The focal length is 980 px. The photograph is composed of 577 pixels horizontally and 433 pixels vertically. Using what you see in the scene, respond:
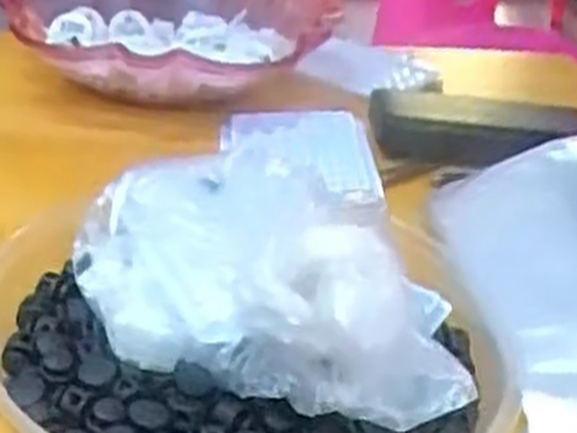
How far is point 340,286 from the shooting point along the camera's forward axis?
0.367 metres

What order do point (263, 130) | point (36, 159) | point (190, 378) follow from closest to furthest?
point (190, 378), point (36, 159), point (263, 130)

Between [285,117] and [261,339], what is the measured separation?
32.2 centimetres

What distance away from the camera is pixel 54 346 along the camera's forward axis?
431 millimetres

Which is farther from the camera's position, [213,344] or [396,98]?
[396,98]

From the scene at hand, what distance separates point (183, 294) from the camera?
16.33 inches

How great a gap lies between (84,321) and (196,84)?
25.9cm

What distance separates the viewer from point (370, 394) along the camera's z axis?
1.291 feet

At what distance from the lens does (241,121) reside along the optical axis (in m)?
0.680

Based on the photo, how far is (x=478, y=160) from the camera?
638mm

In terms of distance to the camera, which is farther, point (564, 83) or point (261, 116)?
point (564, 83)

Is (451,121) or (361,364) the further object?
(451,121)

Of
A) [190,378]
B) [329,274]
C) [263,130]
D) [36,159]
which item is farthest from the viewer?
[263,130]

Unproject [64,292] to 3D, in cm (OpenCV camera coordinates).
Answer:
(-10.8, 3.7, 46.8)

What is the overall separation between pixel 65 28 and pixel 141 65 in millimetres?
100

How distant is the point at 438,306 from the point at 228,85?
25.2 cm

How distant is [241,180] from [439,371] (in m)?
0.140

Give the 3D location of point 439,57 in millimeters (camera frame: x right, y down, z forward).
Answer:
(129, -137, 859)

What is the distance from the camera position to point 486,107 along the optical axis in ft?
2.311

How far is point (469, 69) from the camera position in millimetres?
847

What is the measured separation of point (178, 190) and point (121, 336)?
72 millimetres

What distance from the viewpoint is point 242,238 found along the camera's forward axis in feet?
1.373

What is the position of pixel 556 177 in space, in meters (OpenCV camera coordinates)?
(0.148, -0.022, 0.566)
